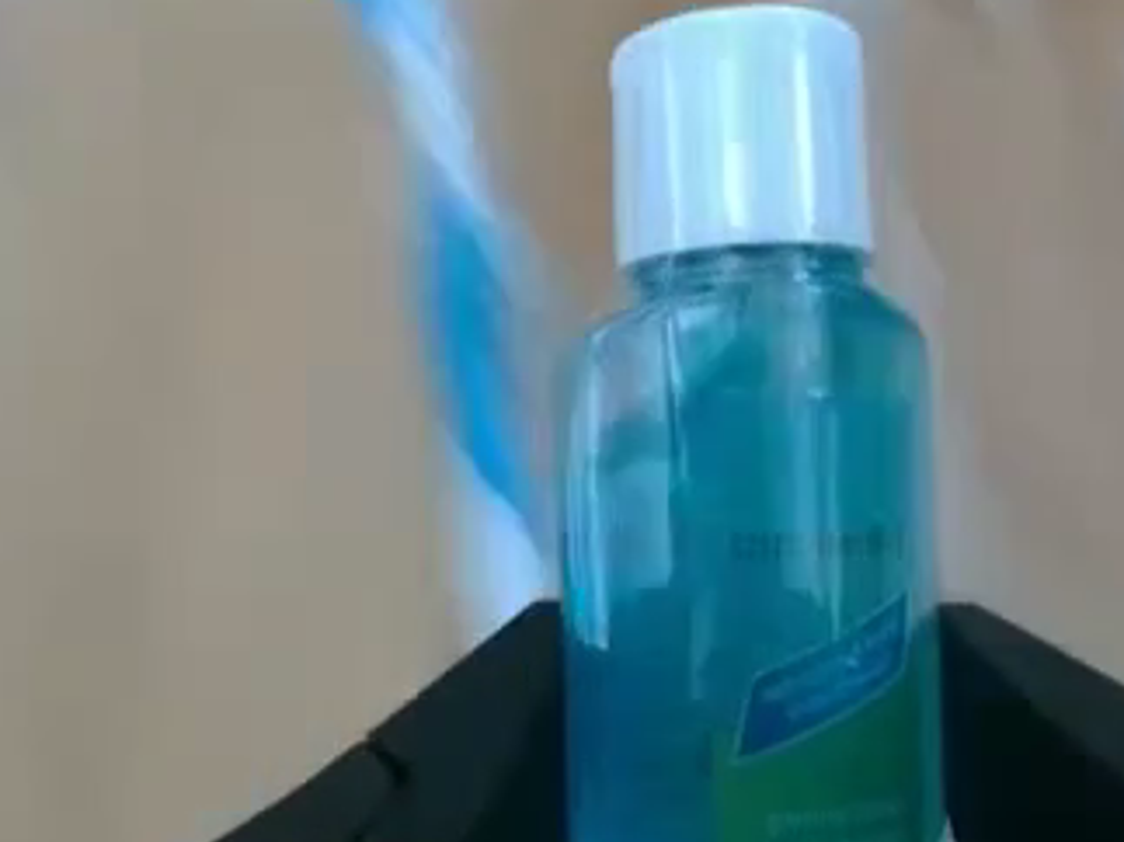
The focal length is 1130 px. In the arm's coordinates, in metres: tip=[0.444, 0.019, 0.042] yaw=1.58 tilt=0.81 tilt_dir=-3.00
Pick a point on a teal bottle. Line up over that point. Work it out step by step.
Teal bottle: at (753, 666)
Spot straight below the gripper: (753, 642)
Gap right in the image ≈ 0.001 m
Gap up in the image ≈ -0.009 m
Image right, in the arm's axes = (cos(yaw), sin(yaw)) = (cos(1.58), sin(1.58)) = (-0.009, 1.000)
Image up, in the arm's axes = (-sin(yaw), cos(yaw)) = (-1.000, -0.009)
Move = gap right × image right + gap up × image up = 0.001 × (-0.009, 1.000) + (-0.009) × (-1.000, -0.009) = (0.009, 0.001) m
Goal = tip + move = (0.444, 0.019) + (0.009, 0.001) = (0.453, 0.020) m
Length of the move = √(0.009² + 0.001²) = 0.009 m
Lined up before the move (within 0.02 m)? 0.009 < 0.02, so yes
